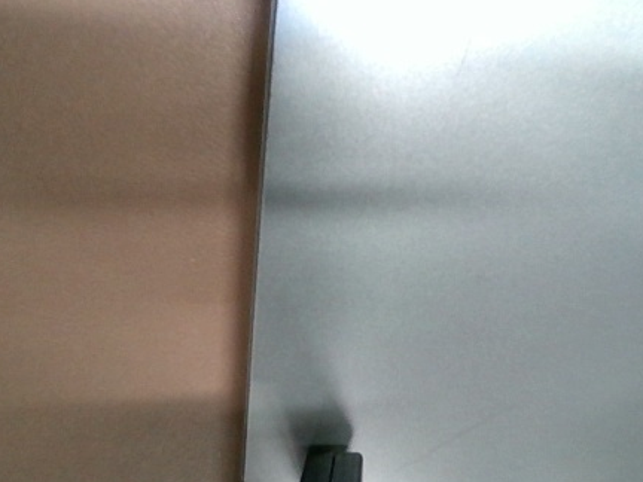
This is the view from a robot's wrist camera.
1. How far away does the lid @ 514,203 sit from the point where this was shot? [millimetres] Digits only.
149
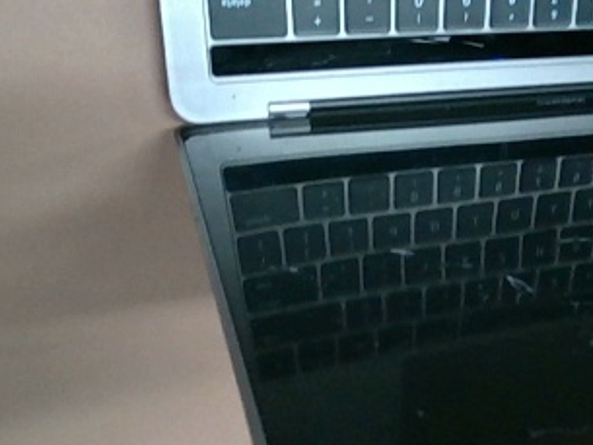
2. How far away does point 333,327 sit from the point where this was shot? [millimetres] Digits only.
151
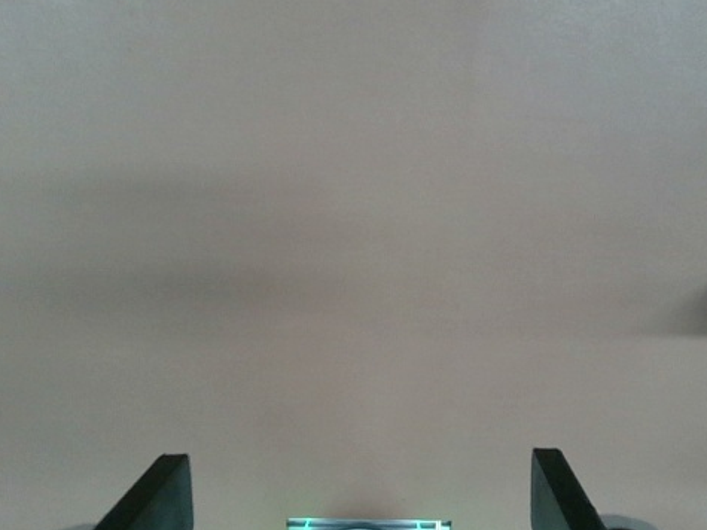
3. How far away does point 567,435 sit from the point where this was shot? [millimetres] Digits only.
640
